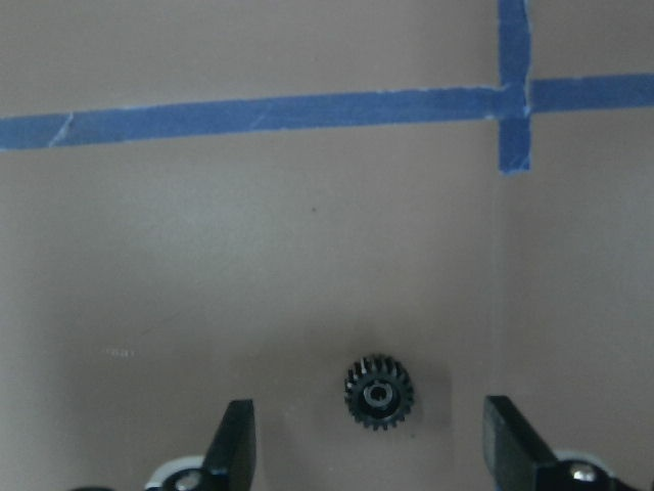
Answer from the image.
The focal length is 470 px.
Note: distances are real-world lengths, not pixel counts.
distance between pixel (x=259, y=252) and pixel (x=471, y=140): 7.5 cm.
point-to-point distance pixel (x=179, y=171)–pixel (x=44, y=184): 4.3 cm.
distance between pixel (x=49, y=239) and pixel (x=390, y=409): 12.3 cm.
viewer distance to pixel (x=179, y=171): 14.8 cm.
